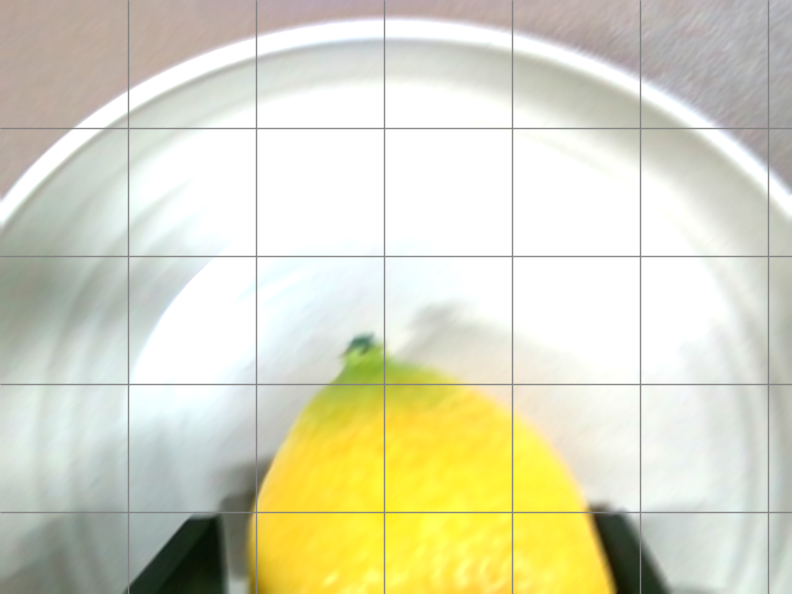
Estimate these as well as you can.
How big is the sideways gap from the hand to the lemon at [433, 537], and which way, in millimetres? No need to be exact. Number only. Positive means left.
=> -7
